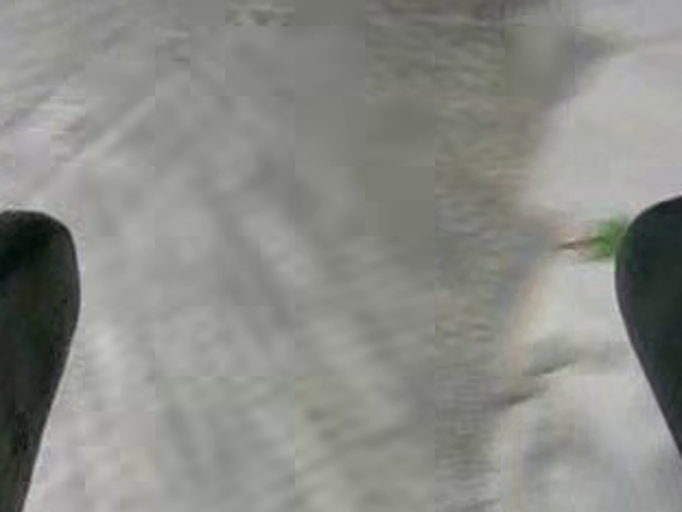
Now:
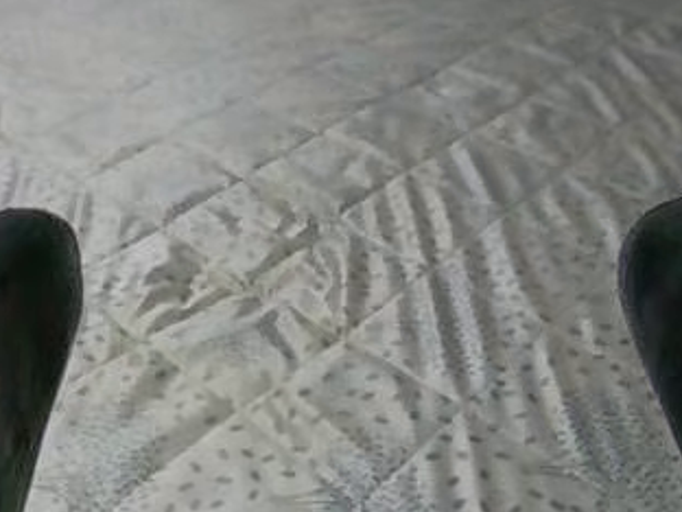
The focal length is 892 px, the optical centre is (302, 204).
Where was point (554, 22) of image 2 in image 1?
[146, 31]
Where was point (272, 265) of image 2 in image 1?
out of view
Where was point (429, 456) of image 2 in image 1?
out of view
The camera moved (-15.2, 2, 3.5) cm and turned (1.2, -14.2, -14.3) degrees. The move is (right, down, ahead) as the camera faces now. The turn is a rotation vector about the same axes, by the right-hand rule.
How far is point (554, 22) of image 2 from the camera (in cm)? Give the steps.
Same point in image 1: (146, 31)
Lens distortion: small
Corrected for the turn = (146, 31) rotated by (-1.2, 14.2, 14.3) degrees = (411, 46)
Disparity in x = 411 - 554 = -143 px
Pixels from centre = 411 - 302 = 109 px
Depth = (focal length * move right - pixels from centre * move ahead) / disparity = (892 * (-15.2) - 109 * 3.5) / (-143) = (-13558.4 - 381.5) / (-143) = -13939.9 / (-143) = 97.5 cm
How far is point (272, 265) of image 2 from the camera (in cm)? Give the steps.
Same point in image 1: out of view, so can't triangulate
Estimated depth ≈ 64.2 cm
